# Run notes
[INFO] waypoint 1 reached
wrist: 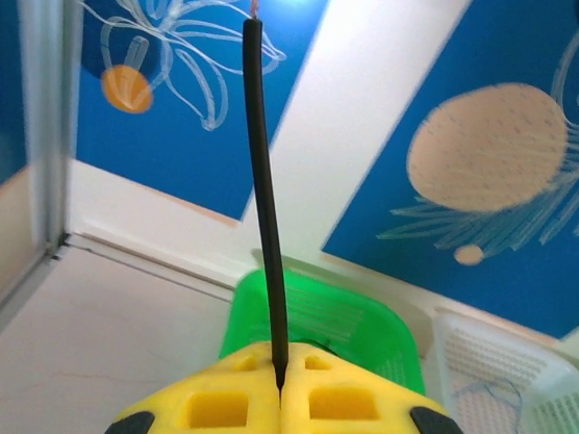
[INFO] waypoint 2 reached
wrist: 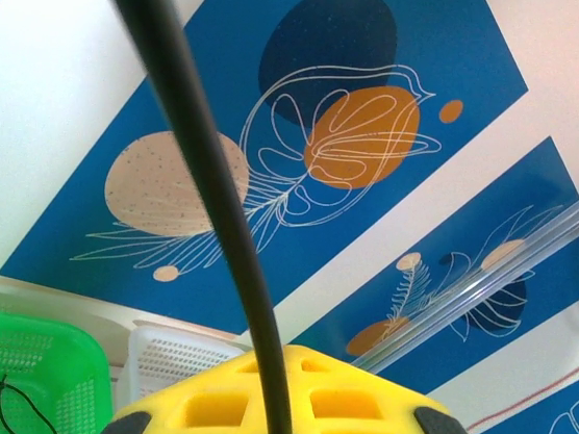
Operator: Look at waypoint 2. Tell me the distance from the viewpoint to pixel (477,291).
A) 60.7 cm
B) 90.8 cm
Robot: B)
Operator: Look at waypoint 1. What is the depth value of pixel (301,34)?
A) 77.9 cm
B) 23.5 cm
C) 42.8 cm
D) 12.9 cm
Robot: C)
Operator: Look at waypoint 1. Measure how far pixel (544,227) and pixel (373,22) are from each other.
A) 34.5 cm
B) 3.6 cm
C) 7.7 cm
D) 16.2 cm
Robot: A)
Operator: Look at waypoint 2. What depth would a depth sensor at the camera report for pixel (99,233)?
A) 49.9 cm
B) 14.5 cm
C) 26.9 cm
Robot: A)
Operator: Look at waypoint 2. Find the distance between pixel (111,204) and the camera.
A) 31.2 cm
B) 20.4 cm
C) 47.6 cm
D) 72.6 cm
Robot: C)
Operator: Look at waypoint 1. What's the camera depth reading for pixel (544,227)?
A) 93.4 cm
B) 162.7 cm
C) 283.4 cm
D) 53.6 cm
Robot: D)
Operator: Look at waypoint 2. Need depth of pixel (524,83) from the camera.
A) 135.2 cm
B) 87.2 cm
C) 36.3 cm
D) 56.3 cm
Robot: D)
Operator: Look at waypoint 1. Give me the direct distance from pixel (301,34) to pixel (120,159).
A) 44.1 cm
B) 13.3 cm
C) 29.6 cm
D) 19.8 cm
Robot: C)
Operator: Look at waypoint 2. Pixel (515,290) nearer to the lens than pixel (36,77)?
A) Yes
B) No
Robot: B)
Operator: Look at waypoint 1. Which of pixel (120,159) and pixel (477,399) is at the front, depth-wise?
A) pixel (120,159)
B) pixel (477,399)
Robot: A)
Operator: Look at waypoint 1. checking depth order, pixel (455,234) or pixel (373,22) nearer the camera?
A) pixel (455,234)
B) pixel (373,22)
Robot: B)
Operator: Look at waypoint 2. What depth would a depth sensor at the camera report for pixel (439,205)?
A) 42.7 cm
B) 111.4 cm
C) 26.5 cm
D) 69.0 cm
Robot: D)
